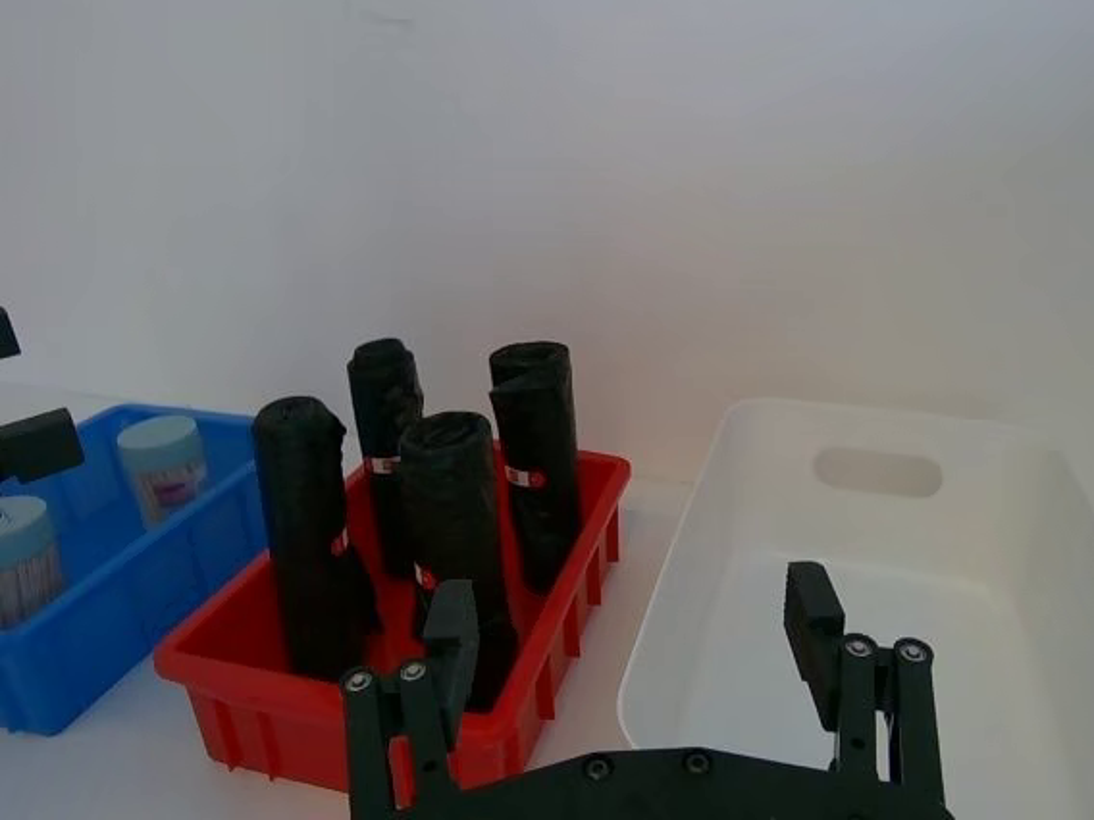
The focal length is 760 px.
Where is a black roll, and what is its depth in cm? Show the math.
Location: (328, 599)
Opposite edges: (270, 546), (346, 533)
Size in pixels = sqrt((346 - 270)^2 + (546 - 533)^2) = 77 px
Physical size: about 3.7 cm
Distance = focal length * physical size / size in pixels = 760 * 3.7 / 77 = 36.5 cm
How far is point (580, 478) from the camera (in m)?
0.515
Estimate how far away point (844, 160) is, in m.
0.490
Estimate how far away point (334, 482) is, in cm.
37.7
